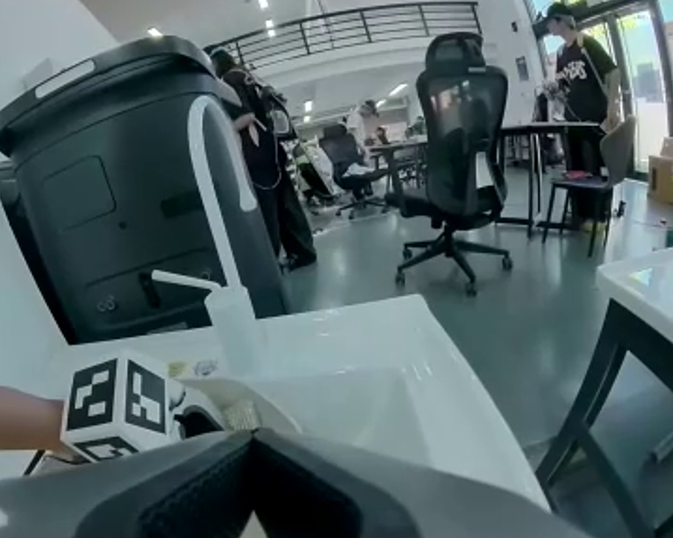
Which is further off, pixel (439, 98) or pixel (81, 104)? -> The more distant is pixel (439, 98).
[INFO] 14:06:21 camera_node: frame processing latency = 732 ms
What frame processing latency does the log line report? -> The log line reports a frame processing latency of 732 ms.
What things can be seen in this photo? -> There is a large dark bin, a white bottle, a white sink or basin, a black office chair, tables, some people and a cube with black and white markers.
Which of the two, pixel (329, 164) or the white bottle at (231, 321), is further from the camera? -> Pixel (329, 164), I'd say.
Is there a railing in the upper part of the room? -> Yes, there is.
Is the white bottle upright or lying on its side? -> It is upright.
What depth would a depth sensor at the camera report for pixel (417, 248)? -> Around 6 ft.
